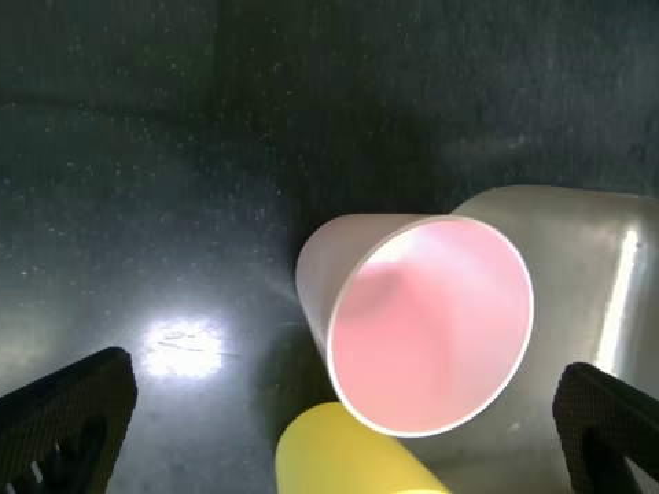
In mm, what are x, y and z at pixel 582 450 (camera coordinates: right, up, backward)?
(46, -37, -81)

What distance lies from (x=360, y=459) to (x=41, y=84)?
0.622 feet

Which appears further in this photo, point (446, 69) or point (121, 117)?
point (446, 69)

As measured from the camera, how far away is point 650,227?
0.288 meters

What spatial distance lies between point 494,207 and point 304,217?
4.23 inches

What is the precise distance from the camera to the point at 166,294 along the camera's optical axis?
19.6 centimetres

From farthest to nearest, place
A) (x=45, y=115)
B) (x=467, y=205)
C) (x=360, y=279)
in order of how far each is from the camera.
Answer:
1. (x=467, y=205)
2. (x=360, y=279)
3. (x=45, y=115)

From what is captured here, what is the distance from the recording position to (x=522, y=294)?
15.0 centimetres

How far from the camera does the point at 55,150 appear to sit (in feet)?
0.568

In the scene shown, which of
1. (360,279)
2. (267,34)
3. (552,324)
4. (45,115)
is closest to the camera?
(45,115)

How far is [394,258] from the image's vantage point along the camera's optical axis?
8.41 inches

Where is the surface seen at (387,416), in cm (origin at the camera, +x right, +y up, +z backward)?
(1.9, -5.6, -14.8)

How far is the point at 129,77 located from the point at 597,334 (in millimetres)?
306

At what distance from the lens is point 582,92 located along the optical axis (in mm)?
246

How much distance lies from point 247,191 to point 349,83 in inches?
2.71

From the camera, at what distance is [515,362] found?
0.151 metres

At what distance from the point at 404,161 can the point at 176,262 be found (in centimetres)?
11.9

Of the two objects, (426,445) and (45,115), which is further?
(426,445)

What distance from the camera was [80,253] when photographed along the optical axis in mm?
182

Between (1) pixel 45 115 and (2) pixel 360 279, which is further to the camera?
(2) pixel 360 279

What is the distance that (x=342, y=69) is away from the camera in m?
0.204

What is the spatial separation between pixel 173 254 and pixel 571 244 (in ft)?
0.743

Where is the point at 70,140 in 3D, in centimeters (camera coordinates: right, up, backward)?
(-10.3, 4.2, -17.4)
